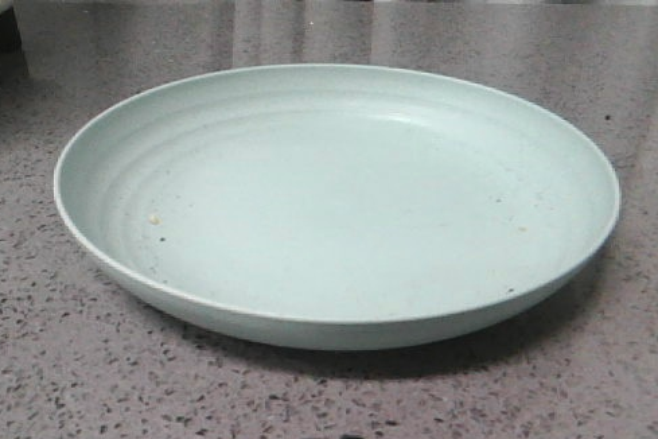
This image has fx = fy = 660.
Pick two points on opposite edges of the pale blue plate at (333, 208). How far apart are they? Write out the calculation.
True size ≈ 18.0 cm
Opposite edges: (58, 206), (618, 206)
Size in pixels = 618 − 58 = 560 px
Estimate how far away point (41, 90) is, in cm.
35.5
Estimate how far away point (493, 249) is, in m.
0.243
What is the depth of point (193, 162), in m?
0.287
